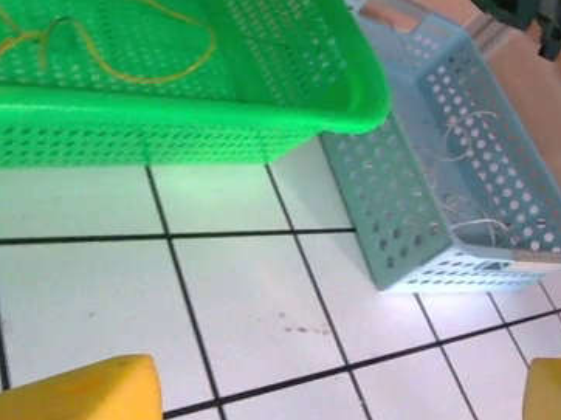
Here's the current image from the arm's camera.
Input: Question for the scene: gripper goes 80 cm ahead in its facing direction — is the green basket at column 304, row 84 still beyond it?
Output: No.
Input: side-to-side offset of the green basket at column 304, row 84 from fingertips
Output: 2.5 cm left.
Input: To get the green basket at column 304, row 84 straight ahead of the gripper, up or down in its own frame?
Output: Down.
